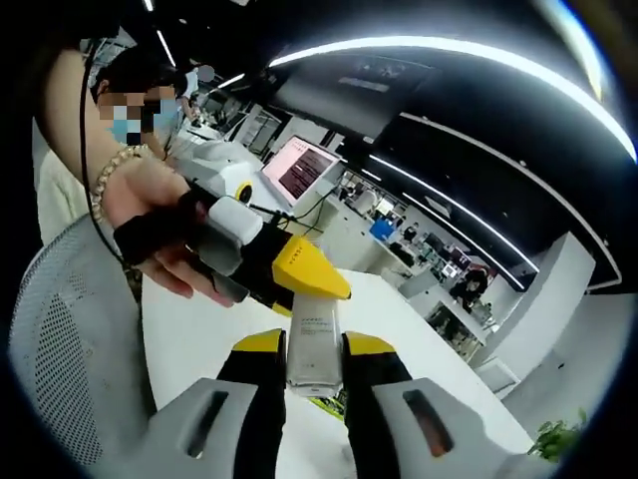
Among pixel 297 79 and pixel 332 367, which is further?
pixel 297 79

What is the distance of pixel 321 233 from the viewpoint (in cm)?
417.2

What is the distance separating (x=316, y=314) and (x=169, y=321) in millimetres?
283

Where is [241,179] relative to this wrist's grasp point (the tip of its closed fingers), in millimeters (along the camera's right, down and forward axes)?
(-82, -113, 57)

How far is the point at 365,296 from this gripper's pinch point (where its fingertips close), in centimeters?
73.2

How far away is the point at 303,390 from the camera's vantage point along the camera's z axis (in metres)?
0.08

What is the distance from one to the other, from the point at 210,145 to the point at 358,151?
5865 mm

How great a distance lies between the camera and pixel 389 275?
2.81 metres

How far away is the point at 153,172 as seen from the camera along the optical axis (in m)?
0.12

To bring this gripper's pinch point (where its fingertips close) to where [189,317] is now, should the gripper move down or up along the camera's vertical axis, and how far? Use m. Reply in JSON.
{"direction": "down", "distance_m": 0.074}

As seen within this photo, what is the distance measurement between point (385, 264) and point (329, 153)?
2.51 meters

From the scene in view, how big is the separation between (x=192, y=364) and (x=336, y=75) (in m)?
0.90

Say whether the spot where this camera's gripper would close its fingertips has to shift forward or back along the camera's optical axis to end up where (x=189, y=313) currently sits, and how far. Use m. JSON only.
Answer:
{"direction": "forward", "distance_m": 0.167}

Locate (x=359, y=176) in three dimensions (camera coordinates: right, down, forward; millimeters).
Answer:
(1177, -1753, 5516)

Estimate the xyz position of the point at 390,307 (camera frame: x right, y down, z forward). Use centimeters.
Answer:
(33.3, 30.5, 87.5)

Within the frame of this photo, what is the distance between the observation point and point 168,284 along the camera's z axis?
0.478ft

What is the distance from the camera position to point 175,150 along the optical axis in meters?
1.34

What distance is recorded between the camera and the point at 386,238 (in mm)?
2889

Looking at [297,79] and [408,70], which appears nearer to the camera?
[408,70]

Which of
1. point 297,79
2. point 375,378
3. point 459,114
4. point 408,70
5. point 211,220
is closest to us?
point 375,378

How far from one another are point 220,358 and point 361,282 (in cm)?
76.0

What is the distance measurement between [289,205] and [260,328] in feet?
1.38

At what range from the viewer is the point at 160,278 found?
5.58 inches

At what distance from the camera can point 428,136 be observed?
3.02 meters

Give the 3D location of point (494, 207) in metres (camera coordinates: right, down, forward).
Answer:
(3.485, -0.645, 2.980)

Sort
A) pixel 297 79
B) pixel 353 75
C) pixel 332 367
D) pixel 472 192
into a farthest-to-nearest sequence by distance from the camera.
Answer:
pixel 472 192, pixel 297 79, pixel 353 75, pixel 332 367

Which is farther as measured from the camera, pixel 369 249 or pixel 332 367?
pixel 369 249
